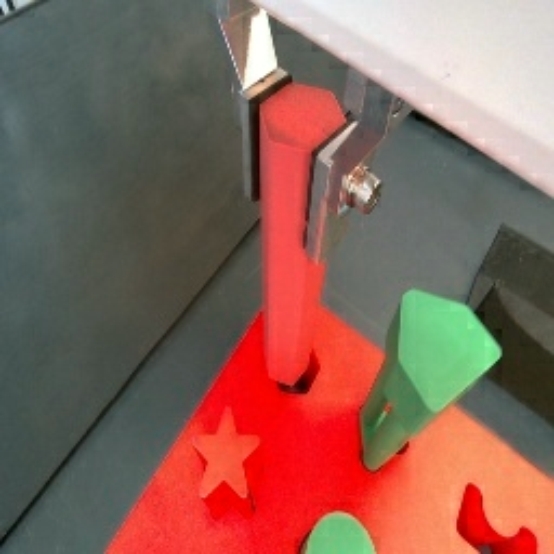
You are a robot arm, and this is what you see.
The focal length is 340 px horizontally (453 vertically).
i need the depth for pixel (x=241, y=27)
11.4 cm from the camera.
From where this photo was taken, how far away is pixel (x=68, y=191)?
Maybe 25.6 cm.
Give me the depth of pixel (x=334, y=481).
It's roughly 21.0 cm from the lens.
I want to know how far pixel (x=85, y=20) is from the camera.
Around 26.4 cm.
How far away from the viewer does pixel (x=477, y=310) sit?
Roughly 26.8 cm.
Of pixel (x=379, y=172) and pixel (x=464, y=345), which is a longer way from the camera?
Pixel (x=379, y=172) is deeper.
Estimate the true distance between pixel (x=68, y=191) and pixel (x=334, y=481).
Straight line: 24.6 cm.
